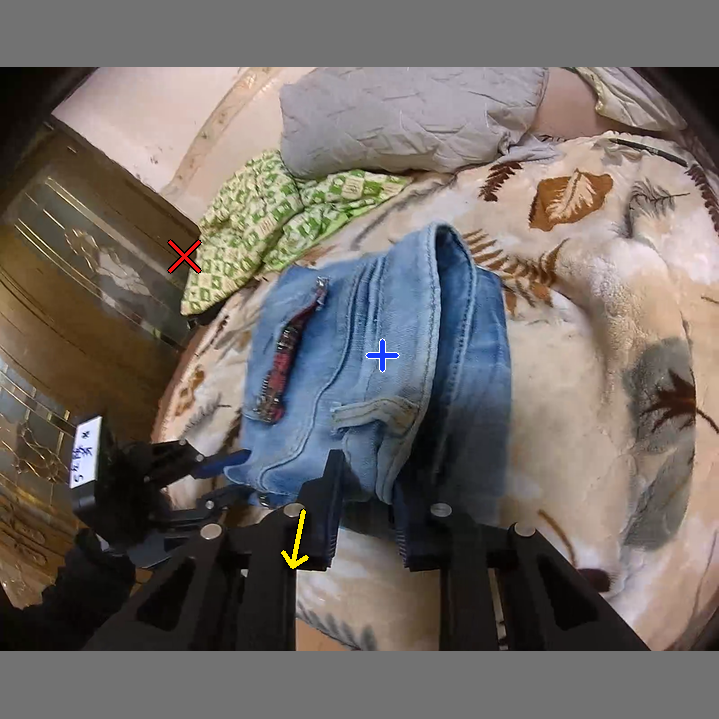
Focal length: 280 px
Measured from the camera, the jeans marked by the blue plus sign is 13.2 cm away.
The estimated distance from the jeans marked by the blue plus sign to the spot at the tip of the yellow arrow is 9.9 cm.
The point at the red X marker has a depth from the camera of 97.1 cm.
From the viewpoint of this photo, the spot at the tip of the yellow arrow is 6.2 cm away.
